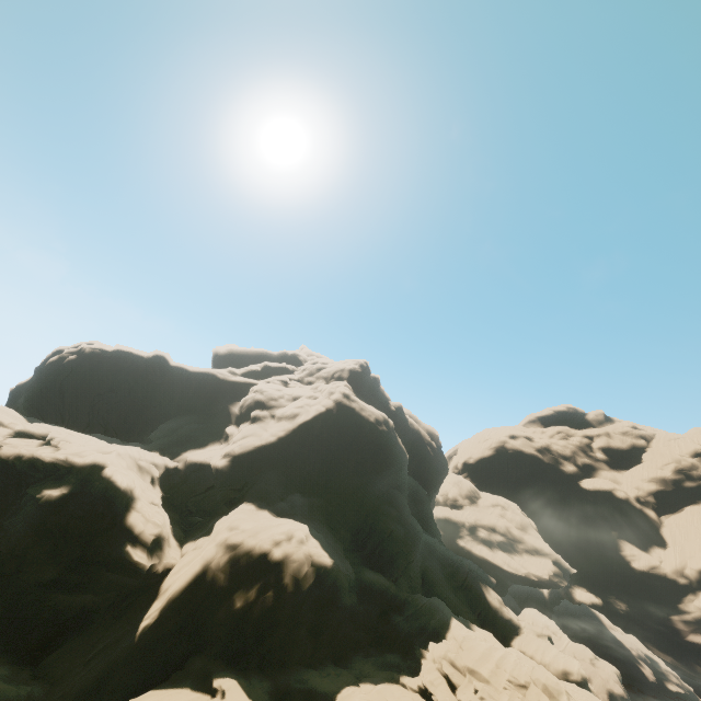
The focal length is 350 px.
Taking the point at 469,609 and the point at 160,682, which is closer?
the point at 160,682

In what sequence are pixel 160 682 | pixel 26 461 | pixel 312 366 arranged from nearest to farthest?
pixel 160 682, pixel 26 461, pixel 312 366

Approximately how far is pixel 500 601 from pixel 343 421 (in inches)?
1118

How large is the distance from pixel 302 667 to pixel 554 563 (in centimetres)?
7217

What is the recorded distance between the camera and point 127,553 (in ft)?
67.4

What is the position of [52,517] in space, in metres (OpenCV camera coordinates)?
(-17.74, 9.93, 20.83)

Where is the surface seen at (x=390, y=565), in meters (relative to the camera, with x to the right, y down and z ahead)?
(3.75, 20.17, 32.84)

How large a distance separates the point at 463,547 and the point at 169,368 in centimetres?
7252

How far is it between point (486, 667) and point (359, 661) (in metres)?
8.36

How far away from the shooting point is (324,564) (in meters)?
25.4

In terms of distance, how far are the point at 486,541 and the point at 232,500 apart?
69052 millimetres

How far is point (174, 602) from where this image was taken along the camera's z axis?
21.0 metres

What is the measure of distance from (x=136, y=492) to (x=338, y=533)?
18.7 m

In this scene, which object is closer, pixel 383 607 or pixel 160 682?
pixel 160 682

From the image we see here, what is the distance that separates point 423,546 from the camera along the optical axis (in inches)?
1679

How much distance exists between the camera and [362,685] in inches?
797

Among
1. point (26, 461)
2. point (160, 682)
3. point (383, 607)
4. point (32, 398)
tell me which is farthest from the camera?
point (32, 398)

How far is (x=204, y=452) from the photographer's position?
34969 mm

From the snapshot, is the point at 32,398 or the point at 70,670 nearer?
the point at 70,670

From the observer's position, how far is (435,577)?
38.6 meters

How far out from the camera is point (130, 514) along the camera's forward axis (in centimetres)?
2238

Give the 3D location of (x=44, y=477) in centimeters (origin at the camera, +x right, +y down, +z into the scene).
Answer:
(-2043, 844, 2339)

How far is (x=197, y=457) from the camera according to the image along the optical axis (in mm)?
33625
